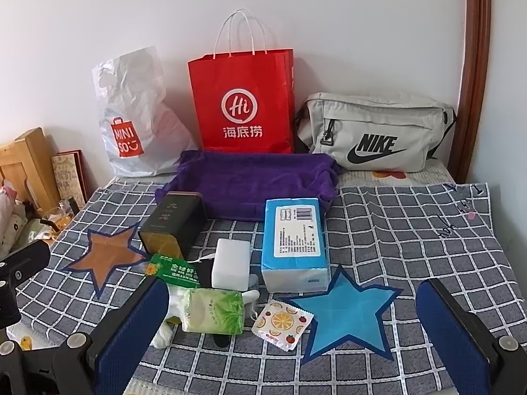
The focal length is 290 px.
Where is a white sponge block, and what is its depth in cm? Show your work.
Pixel: (230, 273)
Edge pixels: (213, 262), (249, 267)
Apparent span = √((249 - 213)² + (267 - 262)²) = 36 px
Real span ≈ 5.0 cm
Depth = focal length · real span / apparent span = 290 · 5.0 / 36 = 40.3 cm
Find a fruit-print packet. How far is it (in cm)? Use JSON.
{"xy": [280, 322], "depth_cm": 35.5}
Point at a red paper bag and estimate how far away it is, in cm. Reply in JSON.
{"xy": [243, 94], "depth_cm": 62.5}
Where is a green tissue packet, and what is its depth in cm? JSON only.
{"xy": [174, 271], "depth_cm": 38.0}
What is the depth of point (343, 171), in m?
0.688
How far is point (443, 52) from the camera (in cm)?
64.7
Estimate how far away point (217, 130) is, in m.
0.681
